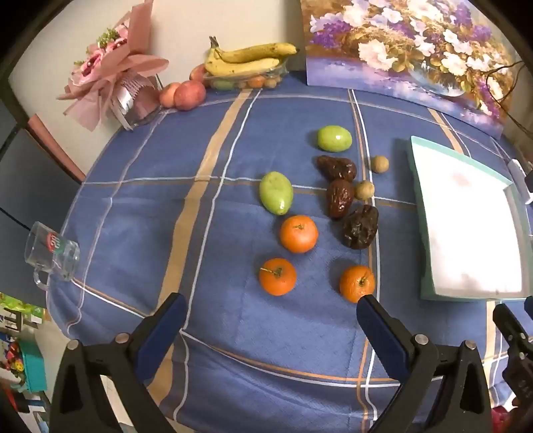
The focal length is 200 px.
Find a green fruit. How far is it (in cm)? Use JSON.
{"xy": [274, 187], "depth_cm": 21.5}
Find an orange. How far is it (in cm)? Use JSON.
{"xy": [276, 274], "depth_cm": 18.1}
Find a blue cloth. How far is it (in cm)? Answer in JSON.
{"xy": [258, 361], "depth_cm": 17.3}
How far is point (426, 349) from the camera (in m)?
0.05
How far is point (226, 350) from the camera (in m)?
0.18
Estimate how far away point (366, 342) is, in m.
0.16
